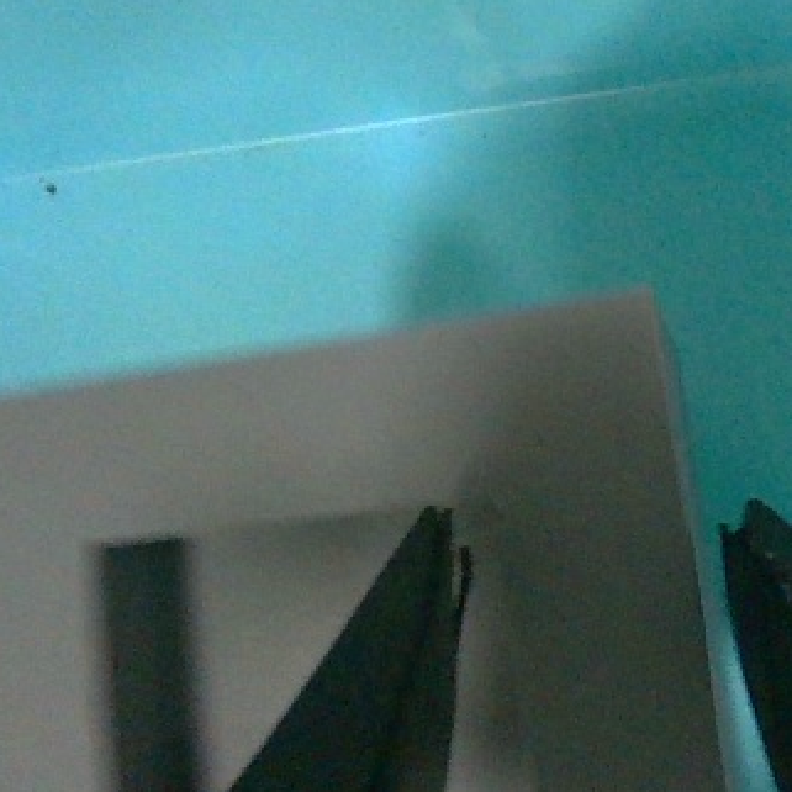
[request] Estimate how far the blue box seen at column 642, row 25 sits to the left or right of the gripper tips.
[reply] Right 32 mm
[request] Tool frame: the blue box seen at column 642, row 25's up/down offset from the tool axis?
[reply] Up 11 mm
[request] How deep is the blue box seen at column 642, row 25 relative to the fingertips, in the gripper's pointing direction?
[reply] Approximately 154 mm
